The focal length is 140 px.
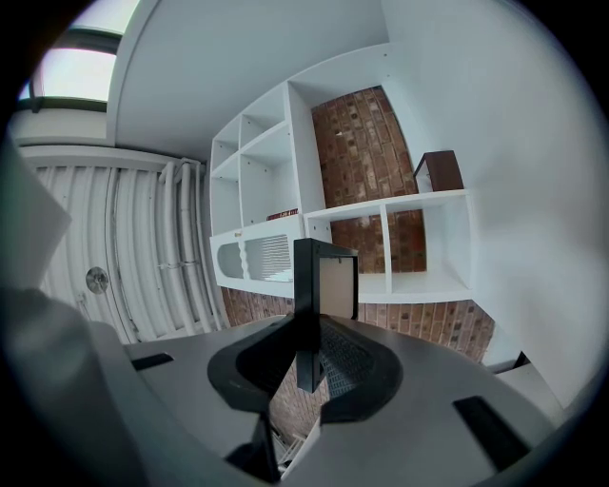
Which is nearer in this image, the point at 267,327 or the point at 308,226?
the point at 267,327

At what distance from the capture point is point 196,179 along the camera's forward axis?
1.19 meters

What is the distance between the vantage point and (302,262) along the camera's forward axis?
106mm

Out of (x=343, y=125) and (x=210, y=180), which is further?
(x=210, y=180)

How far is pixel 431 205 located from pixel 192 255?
169.6cm

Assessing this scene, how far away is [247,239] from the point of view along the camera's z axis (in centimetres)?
60.8

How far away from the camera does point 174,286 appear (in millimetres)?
960

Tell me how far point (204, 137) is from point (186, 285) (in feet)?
4.85

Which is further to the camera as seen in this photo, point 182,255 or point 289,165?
point 182,255

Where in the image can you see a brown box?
(441, 171)

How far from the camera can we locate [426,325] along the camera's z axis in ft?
1.80

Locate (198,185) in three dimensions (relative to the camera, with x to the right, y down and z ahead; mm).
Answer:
(-1095, -593, 1204)

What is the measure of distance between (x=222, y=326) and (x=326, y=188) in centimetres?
172.1

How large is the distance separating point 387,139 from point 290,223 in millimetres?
647

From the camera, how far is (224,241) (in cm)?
70.6

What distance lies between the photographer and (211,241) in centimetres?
78.0

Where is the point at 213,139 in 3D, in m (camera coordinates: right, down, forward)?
(-0.647, -0.728, 0.773)

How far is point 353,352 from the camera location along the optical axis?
64 millimetres
